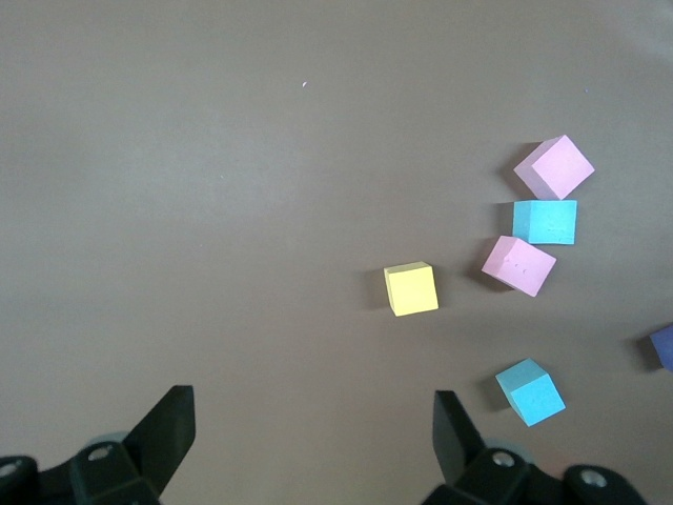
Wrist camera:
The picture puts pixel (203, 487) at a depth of 65.3 centimetres.
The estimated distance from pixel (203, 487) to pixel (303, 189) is 50.3 centimetres.
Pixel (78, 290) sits 62.3 centimetres from the camera.
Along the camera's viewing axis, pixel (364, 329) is 62.5 centimetres out.
